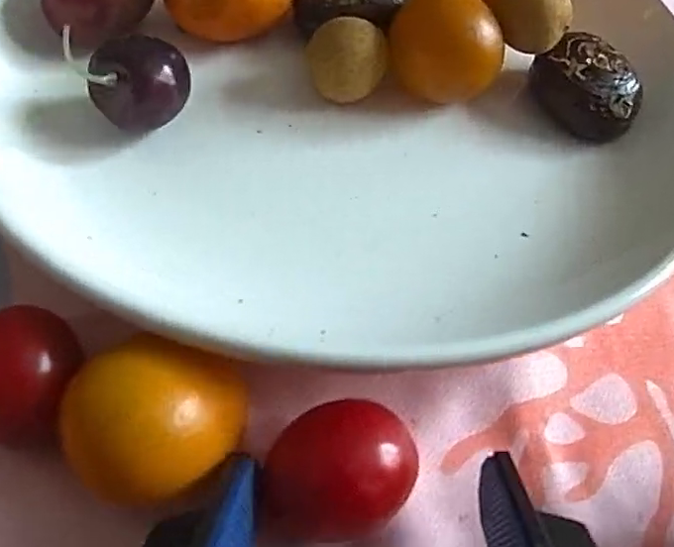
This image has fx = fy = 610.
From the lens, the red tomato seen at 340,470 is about 11.2 cm away.
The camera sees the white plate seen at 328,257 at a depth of 15.6 cm.
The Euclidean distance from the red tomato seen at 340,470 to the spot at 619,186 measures 12.5 cm.
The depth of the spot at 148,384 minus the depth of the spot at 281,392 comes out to -3.3 cm.
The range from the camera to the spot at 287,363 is 11.1 cm.
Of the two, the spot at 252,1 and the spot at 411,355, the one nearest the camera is the spot at 411,355.
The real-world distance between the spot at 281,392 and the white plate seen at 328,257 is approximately 3.7 cm.
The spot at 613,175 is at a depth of 17.8 cm.
